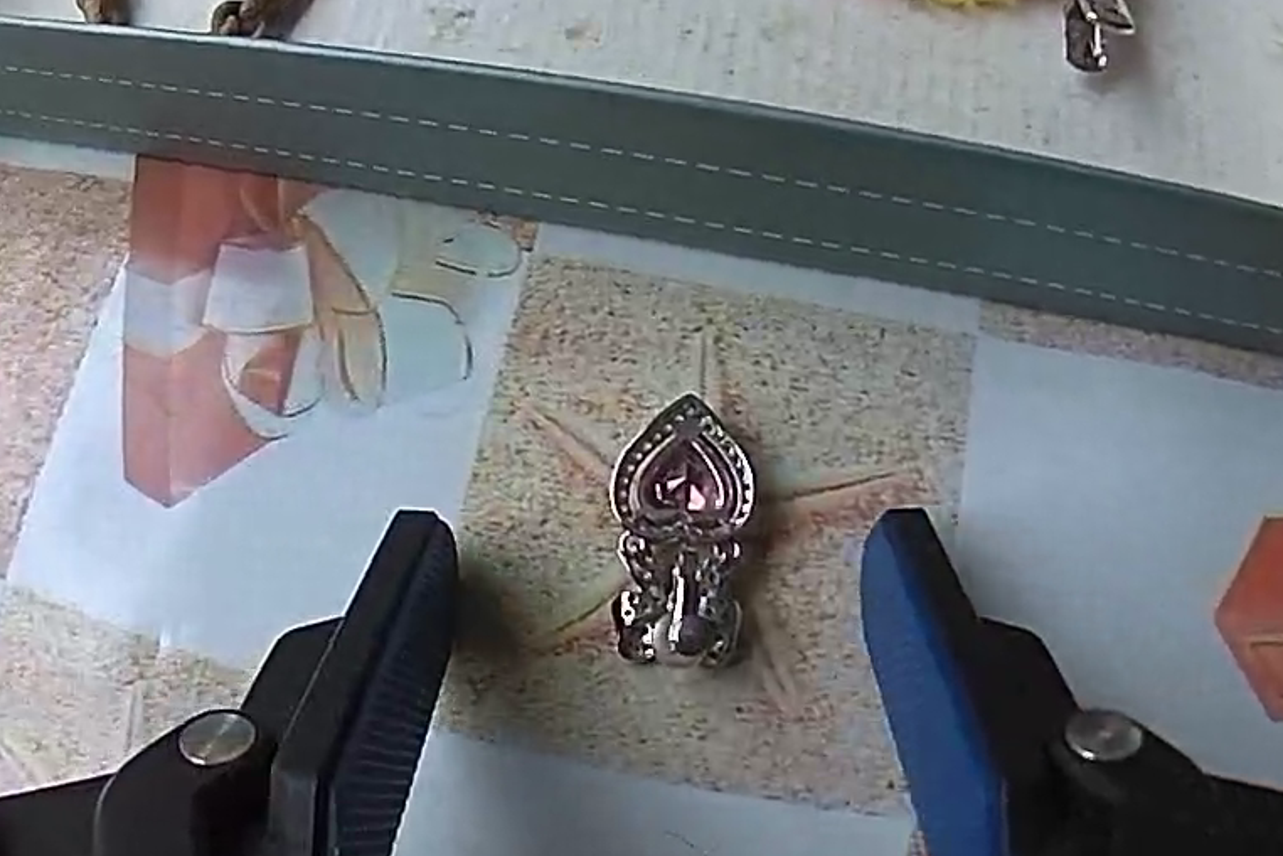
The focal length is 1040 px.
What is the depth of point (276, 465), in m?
0.133
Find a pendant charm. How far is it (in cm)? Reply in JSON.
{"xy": [686, 482], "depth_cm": 12.8}
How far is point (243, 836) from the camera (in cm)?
6.9
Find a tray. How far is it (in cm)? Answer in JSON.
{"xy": [574, 10], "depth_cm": 16.3}
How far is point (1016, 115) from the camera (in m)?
0.154
